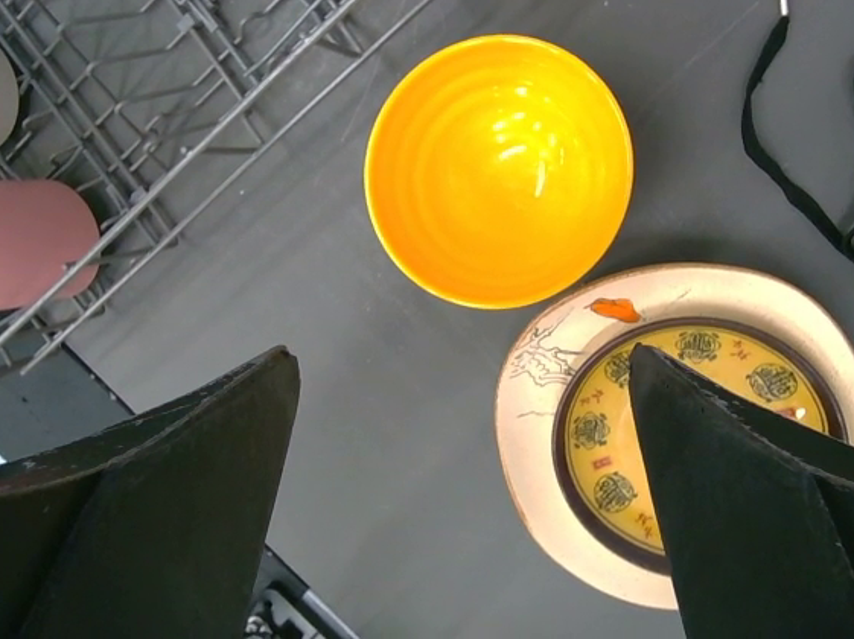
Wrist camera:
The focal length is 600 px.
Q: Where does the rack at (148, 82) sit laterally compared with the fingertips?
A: Left: 0.214 m.
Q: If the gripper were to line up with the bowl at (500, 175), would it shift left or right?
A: Right.
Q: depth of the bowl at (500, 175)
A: Approximately 0.314 m.
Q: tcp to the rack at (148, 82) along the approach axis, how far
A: Approximately 0.271 m.
